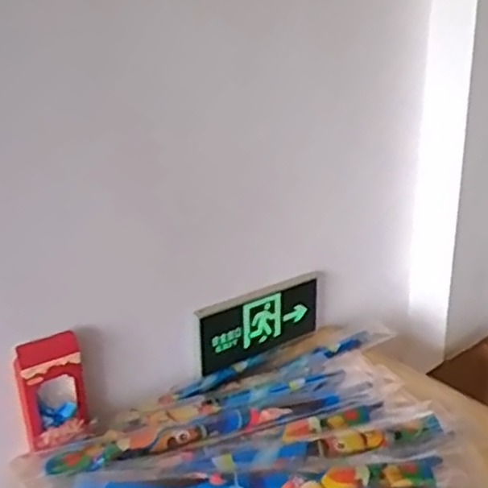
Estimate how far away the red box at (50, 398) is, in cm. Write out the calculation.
Edges: (41, 338), (62, 444)
Real size ≈ 20.1 cm
Size in the image = √((62 − 41)² + (444 − 338)²) = 108 px
Focal length ≈ 640 px
Depth = focal length × real size / size in the image = 640 × 20.1 / 108 = 119.1 cm
